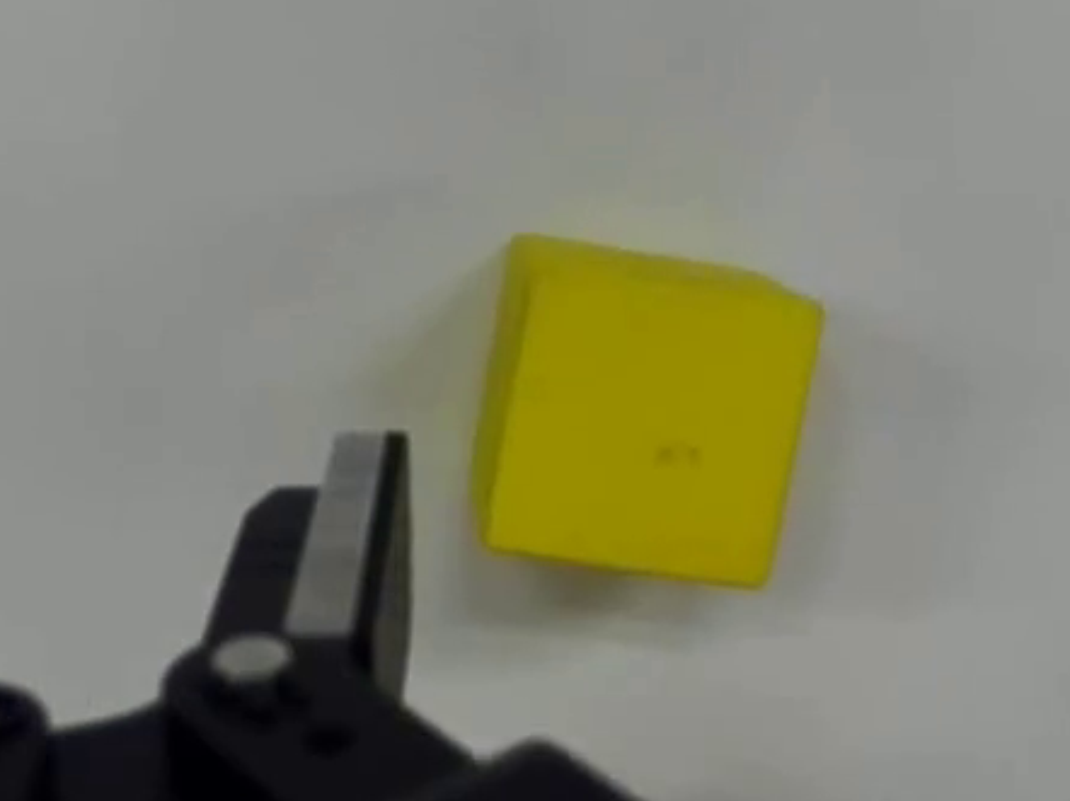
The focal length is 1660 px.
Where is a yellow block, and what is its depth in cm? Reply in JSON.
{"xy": [647, 427], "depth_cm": 27.2}
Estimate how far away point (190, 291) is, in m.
0.313
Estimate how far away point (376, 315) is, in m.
0.316
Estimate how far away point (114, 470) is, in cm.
31.6
